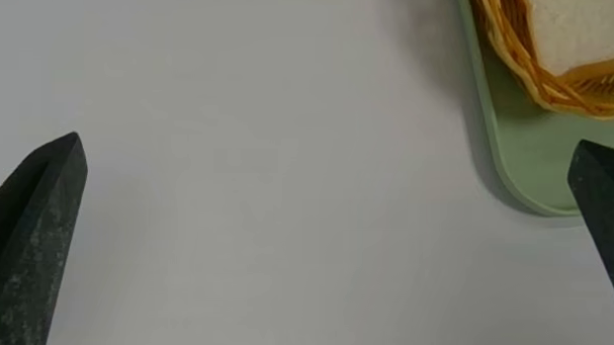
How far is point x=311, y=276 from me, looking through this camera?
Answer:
around 30.8 cm
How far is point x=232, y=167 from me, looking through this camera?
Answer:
around 31.8 cm
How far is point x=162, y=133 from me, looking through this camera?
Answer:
around 31.7 cm
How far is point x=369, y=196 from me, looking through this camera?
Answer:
around 32.5 cm
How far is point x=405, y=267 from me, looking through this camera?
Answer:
around 31.7 cm
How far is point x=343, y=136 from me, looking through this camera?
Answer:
around 33.2 cm
